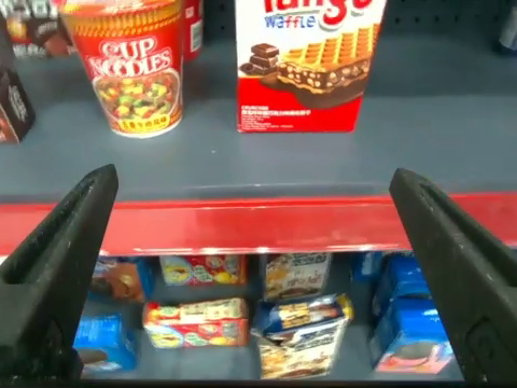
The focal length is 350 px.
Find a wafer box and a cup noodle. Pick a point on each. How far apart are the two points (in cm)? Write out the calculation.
Wafer box: pixel (306, 65), depth ≈ 25.1 cm
Cup noodle: pixel (128, 65), depth ≈ 24.4 cm
Offset across the image ≈ 12.4 cm
Depth offset = 25.1 - 24.4 = 0.7 cm
Straight-line distance = sqrt(offset across the image^2 + depth offset^2) = sqrt(12.4^2 + 0.7^2) = 12.4 cm
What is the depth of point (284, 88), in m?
0.262
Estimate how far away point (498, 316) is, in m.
0.076
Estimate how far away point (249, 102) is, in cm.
27.0
